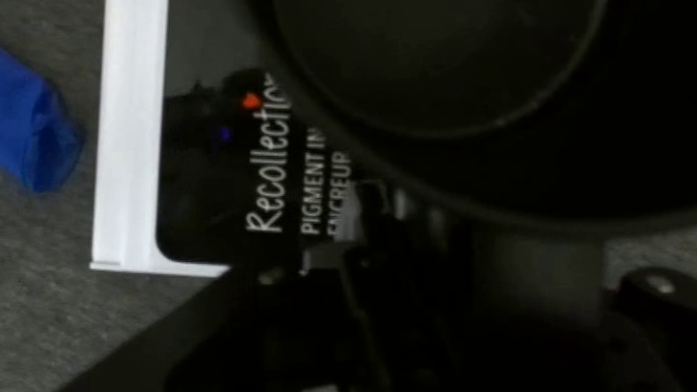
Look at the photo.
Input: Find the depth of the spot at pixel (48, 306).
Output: 20 centimetres.
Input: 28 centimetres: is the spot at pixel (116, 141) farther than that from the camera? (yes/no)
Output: No.
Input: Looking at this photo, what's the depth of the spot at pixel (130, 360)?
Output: 10 centimetres.
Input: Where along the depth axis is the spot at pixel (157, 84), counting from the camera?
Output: 18 centimetres.
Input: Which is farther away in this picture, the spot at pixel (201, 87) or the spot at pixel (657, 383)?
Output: The spot at pixel (201, 87).
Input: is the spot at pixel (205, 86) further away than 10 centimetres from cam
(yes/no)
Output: Yes.
